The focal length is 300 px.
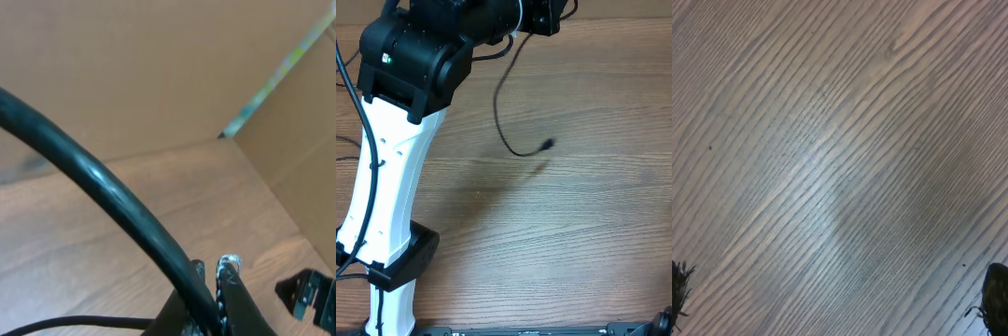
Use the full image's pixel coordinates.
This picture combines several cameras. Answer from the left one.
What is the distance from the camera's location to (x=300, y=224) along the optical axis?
2.917ft

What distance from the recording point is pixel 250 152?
0.984 meters

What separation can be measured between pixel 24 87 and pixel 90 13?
0.470 feet

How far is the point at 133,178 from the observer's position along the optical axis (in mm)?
748

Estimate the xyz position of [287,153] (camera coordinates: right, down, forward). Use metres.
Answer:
(0.362, -0.044, 0.880)

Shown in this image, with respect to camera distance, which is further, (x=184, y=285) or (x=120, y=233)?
(x=120, y=233)

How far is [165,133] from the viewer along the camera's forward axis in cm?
79.0

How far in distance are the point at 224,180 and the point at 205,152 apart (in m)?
0.106

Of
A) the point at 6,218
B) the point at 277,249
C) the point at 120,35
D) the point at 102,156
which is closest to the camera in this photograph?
the point at 120,35

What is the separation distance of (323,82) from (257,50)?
0.709ft

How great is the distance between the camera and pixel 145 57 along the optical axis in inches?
21.18

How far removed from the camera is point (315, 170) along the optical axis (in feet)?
2.681

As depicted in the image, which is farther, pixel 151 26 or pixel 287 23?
pixel 287 23

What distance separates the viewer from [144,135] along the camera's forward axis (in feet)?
2.440

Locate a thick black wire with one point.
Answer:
[84, 173]

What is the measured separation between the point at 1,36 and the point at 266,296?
0.701 metres

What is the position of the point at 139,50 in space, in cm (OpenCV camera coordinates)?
(-4.5, -19.6, 51.9)

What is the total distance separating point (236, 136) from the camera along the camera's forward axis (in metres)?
1.017
